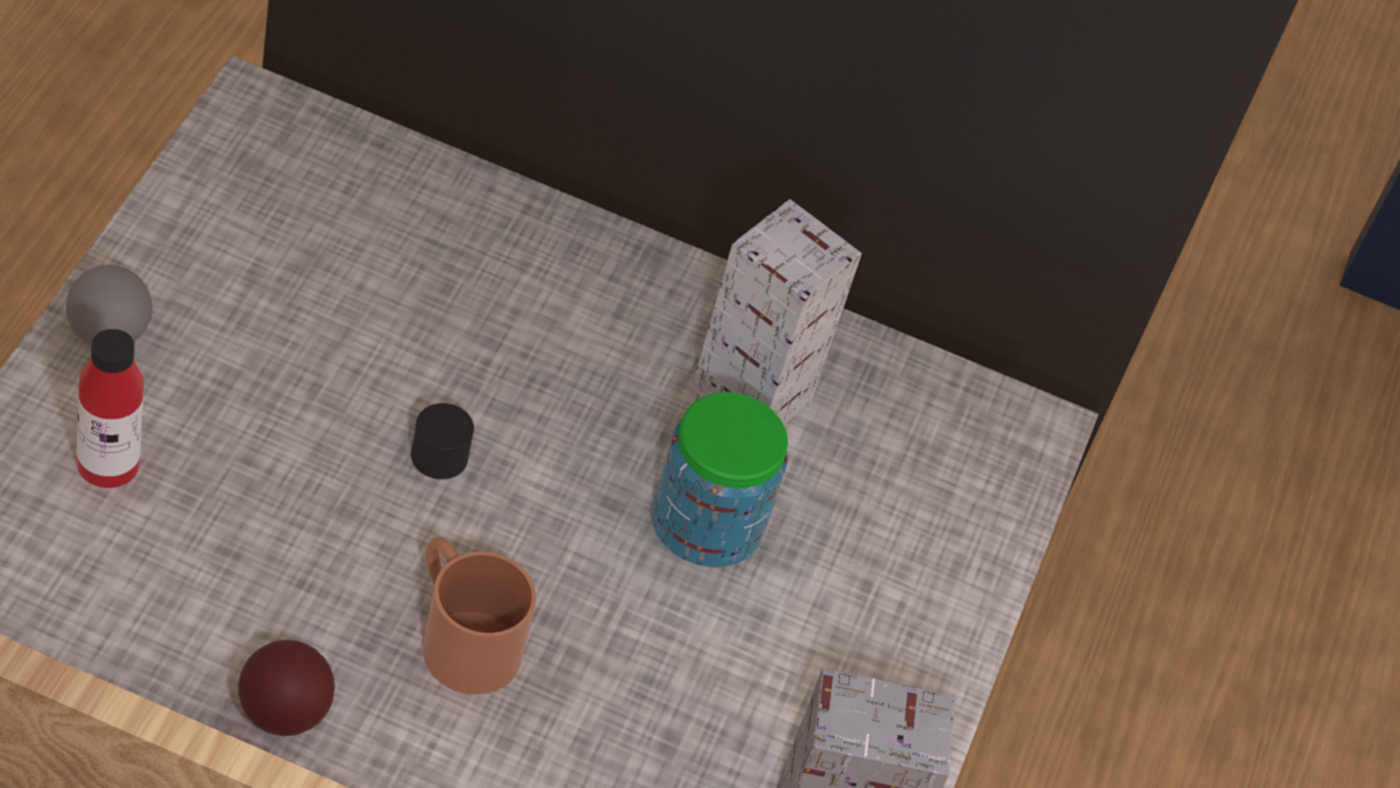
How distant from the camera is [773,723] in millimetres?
2148

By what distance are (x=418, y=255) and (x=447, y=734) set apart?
446mm

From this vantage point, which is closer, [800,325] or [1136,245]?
[800,325]

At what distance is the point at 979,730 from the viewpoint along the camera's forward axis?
2.967 meters

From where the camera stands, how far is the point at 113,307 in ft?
7.228

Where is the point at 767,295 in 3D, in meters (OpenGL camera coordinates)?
(0.050, 0.073, -2.192)

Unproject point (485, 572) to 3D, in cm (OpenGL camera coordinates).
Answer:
(-15.3, -12.8, -211.8)

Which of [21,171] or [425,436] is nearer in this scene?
[425,436]

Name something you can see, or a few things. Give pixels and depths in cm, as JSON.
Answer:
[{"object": "jar", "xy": [720, 479], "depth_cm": 214.0}, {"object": "box", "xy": [777, 311], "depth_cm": 219.5}]

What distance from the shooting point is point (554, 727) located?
6.930ft

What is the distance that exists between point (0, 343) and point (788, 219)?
1150 mm

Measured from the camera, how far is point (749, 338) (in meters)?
2.235

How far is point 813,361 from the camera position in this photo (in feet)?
7.476

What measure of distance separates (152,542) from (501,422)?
0.288m

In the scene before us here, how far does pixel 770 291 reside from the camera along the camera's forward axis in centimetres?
218.7

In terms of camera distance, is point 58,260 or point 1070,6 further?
point 58,260

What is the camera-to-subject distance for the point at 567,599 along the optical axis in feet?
7.162

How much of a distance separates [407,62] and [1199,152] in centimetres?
68.9
